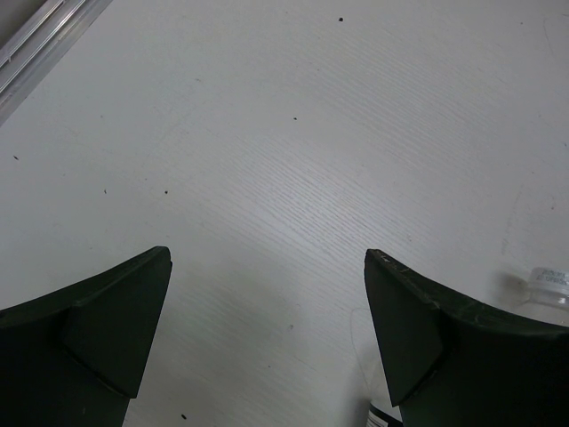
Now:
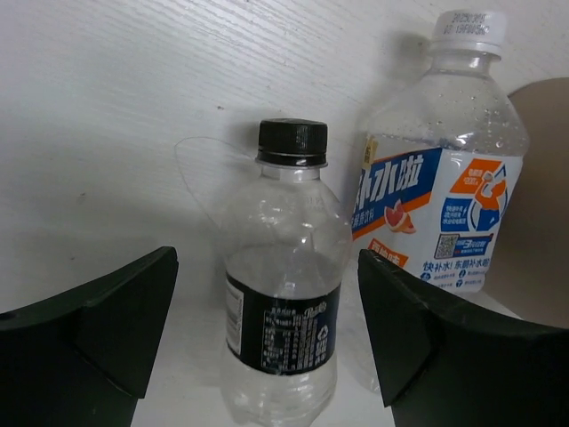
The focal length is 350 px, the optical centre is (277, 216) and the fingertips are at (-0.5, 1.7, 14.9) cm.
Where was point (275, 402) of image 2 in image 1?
out of view
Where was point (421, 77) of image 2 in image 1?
[523, 303]
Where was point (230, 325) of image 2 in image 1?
out of view
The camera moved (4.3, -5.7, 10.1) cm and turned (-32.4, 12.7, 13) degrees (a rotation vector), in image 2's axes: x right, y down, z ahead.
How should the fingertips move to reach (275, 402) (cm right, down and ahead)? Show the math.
Match in image 1: out of view, so can't triangulate
Depth ~ 16.5 cm
Right of the camera = (x - centre x) * depth / focal length = (275 - 277) * 16.5 / 350 = -0.1 cm
Down from the camera = (y - centre y) * depth / focal length = (402 - 216) * 16.5 / 350 = 8.8 cm
From the fingertips = (right, down, depth) - fingertips = (-0.1, 8.8, 16.5) - (-0.5, 1.7, 14.9) = (0.4, 7.1, 1.6) cm
If I closed now, would that point be between the fingertips? no
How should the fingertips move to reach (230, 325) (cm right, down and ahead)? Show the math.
Match in image 1: out of view, so can't triangulate
Depth ~ 16.9 cm
Right of the camera = (x - centre x) * depth / focal length = (230 - 277) * 16.9 / 350 = -2.3 cm
Down from the camera = (y - centre y) * depth / focal length = (325 - 216) * 16.9 / 350 = 5.3 cm
From the fingertips = (right, down, depth) - fingertips = (-2.3, 5.3, 16.9) - (-0.5, 1.7, 14.9) = (-1.8, 3.6, 2.0) cm
If I closed now, would that point be between the fingertips? no
